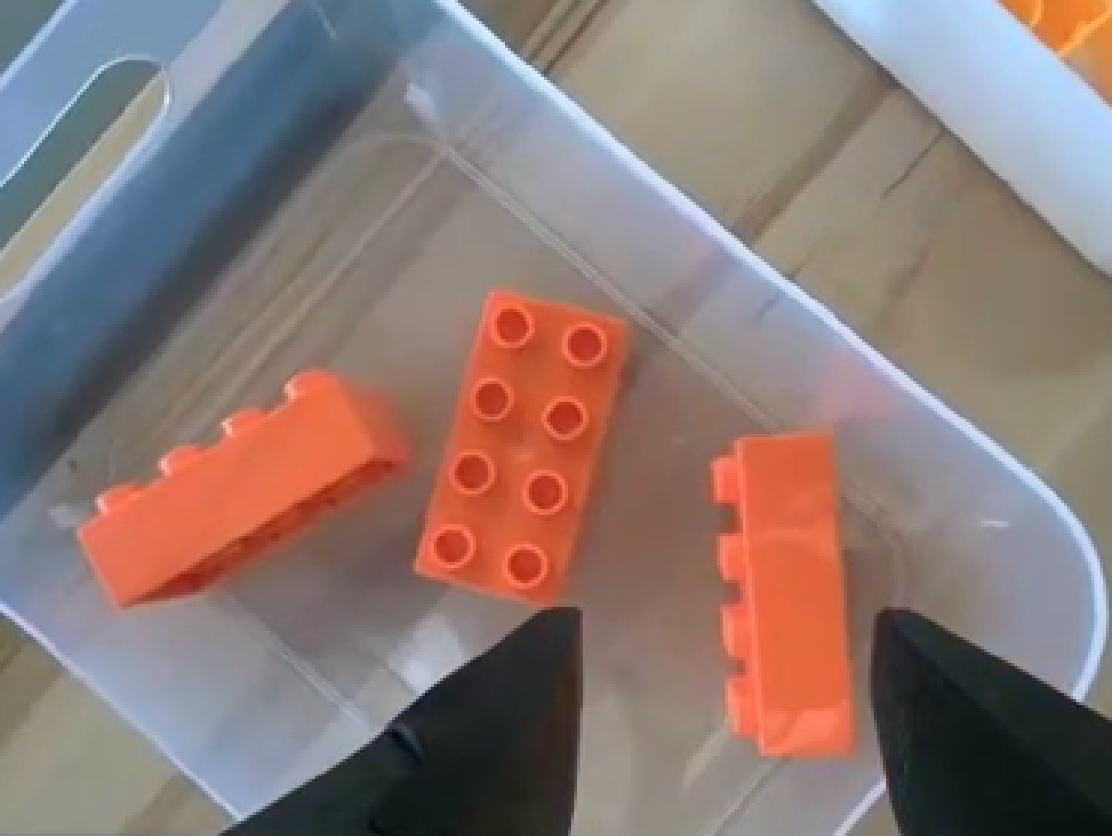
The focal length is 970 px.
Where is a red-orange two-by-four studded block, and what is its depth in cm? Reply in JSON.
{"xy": [539, 394], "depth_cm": 20.4}
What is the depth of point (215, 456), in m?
0.196
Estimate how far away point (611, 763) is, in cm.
22.5
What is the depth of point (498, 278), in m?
0.229
